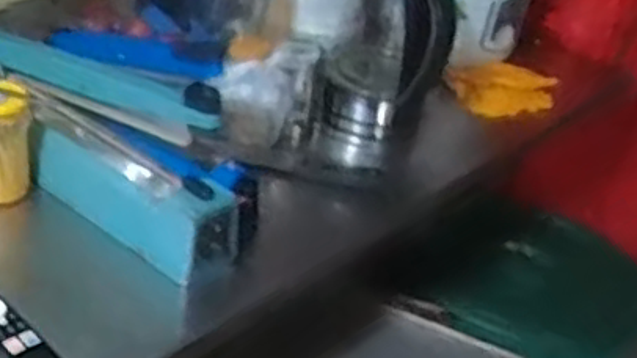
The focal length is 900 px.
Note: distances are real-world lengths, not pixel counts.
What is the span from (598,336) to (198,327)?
1.001m

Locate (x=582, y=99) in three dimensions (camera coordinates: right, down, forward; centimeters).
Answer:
(48.7, -14.7, 177.0)

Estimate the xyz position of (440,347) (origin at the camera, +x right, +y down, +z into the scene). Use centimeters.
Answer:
(16.7, 23.6, 128.6)

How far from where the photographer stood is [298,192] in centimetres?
120.1

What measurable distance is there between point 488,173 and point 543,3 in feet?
1.059

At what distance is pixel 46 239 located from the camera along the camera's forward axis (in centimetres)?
103.4

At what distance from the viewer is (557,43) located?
5.691 feet

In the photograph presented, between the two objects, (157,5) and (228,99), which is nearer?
(228,99)

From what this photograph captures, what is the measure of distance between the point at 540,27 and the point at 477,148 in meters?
0.259

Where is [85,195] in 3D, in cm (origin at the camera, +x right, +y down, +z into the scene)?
(-26.8, 1.9, 100.8)

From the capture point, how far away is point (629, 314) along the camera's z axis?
1679 mm

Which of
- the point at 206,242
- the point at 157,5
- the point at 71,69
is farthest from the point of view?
the point at 157,5

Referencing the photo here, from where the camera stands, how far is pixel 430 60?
4.040 ft

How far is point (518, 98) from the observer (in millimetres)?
1421

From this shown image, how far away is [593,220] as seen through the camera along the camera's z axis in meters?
1.897

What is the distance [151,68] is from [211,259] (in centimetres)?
22.6

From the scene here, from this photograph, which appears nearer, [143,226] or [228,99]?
[143,226]

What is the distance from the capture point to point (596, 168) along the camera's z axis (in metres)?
1.838

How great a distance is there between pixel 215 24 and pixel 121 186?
0.419m

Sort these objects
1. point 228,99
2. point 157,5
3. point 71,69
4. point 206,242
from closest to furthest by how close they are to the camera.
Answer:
point 206,242
point 71,69
point 228,99
point 157,5

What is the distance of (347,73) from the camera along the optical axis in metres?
1.286

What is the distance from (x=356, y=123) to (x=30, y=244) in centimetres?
49.9

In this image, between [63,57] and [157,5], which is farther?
[157,5]
